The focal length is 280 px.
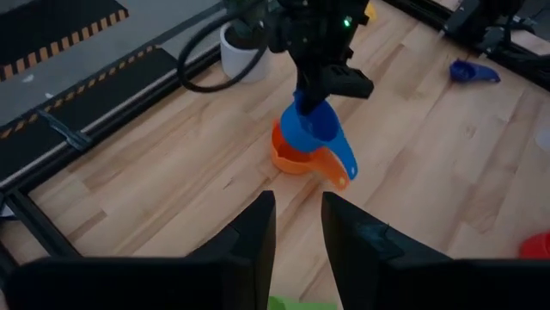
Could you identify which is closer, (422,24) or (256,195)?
(256,195)

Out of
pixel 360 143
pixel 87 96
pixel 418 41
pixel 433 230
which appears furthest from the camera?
pixel 87 96

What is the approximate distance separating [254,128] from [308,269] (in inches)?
9.72

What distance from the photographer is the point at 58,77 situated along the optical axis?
1524mm

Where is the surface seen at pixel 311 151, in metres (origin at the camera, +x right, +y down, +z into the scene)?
(0.050, -0.009, 0.399)

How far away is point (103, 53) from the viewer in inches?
64.43

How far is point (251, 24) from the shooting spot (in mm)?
461

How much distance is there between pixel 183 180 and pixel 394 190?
34.5cm

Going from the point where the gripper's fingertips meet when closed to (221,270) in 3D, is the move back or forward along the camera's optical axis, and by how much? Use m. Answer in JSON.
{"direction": "back", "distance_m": 0.075}

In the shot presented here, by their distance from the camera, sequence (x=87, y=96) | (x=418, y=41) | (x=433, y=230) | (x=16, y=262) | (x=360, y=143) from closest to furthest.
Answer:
(x=16, y=262) < (x=433, y=230) < (x=360, y=143) < (x=418, y=41) < (x=87, y=96)

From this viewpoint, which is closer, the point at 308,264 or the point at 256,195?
the point at 308,264

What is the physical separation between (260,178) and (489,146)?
0.45 metres

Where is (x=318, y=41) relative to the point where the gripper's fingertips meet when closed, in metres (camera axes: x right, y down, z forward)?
(0.038, -0.153, 0.211)

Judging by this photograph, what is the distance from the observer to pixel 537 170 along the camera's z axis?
51.6 cm

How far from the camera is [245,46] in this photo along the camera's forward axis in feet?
1.60

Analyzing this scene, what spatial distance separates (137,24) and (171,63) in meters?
0.44

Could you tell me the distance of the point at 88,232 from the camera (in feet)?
1.26

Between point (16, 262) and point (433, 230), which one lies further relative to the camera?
point (433, 230)

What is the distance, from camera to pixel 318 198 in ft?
1.46

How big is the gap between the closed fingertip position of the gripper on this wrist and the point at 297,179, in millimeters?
347

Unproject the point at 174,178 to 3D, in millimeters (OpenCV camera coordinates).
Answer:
(-161, 33, 434)

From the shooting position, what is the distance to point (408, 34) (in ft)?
2.19

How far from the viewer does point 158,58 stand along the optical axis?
164.6 centimetres

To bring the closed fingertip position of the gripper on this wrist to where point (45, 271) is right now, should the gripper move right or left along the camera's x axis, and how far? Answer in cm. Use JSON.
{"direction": "left", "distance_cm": 3.8}

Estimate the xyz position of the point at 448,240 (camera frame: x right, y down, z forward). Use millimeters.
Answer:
(269, 130, 433)

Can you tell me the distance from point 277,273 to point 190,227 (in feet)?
0.46

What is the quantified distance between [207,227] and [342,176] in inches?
8.24
